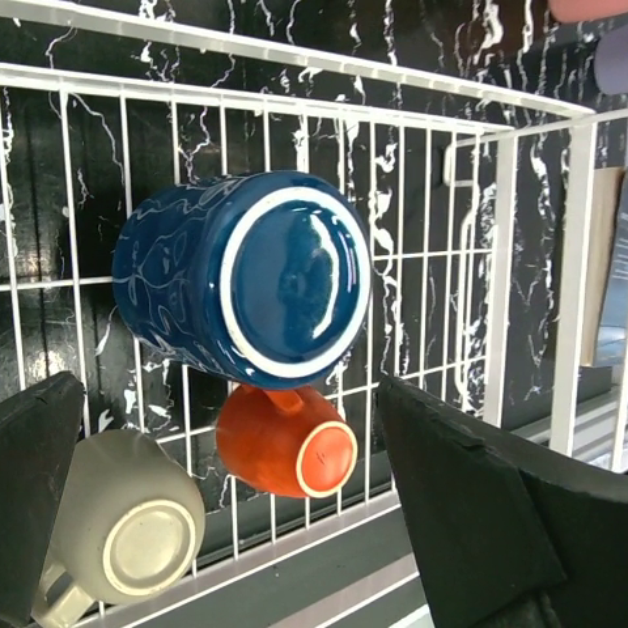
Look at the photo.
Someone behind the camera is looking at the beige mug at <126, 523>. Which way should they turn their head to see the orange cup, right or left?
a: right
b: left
a
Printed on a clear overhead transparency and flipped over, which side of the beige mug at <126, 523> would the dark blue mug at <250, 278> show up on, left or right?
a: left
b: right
a
